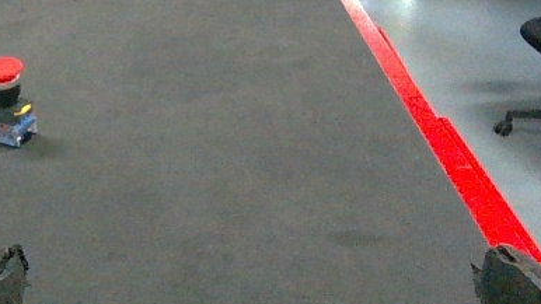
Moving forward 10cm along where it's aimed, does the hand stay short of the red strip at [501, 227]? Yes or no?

Yes

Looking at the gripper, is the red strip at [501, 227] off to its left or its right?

right

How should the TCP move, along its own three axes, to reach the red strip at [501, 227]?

Right by 22.9cm, then down by 21.7cm, then forward by 27.6cm

